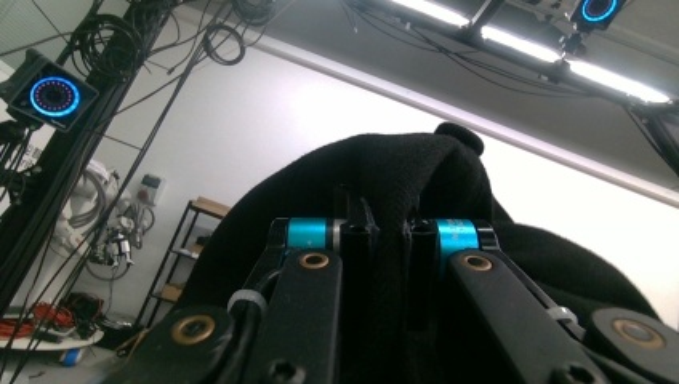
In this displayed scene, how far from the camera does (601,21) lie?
1.245 metres

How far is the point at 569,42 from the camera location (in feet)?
4.600

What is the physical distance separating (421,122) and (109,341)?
3.317 m

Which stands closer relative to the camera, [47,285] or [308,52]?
[47,285]

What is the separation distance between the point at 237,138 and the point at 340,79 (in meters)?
1.192

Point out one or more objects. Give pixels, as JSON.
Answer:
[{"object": "black cloth", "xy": [415, 184]}]

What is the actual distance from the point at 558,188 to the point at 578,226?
43.3cm

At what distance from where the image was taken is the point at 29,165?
931 millimetres

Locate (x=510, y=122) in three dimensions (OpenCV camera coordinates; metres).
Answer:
(1.764, -0.720, 3.587)

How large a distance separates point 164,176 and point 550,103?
3.942 metres

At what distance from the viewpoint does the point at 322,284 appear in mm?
68

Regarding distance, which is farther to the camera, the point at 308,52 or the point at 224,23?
the point at 308,52

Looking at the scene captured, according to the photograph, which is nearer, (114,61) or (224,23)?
(114,61)

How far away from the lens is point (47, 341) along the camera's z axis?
206.0 cm

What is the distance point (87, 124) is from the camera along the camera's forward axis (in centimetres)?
95.6

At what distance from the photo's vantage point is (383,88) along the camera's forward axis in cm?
352.1

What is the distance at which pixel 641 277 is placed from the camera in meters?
3.451

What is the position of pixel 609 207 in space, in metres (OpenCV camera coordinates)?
(2.811, 0.161, 3.595)
